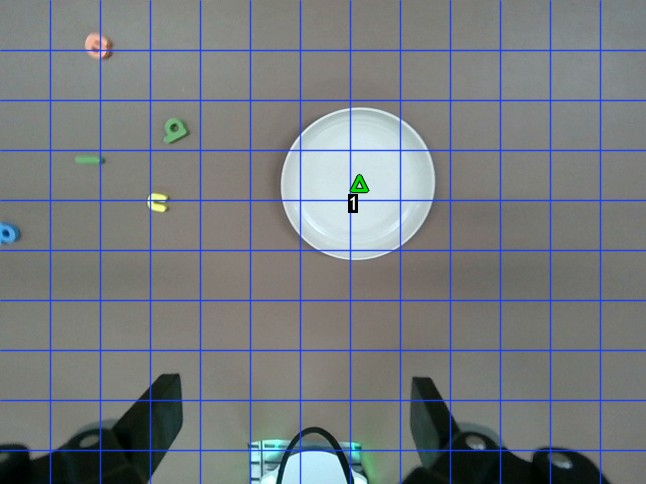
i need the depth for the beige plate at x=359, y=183 0.519m
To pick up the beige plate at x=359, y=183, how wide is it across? 0.198m
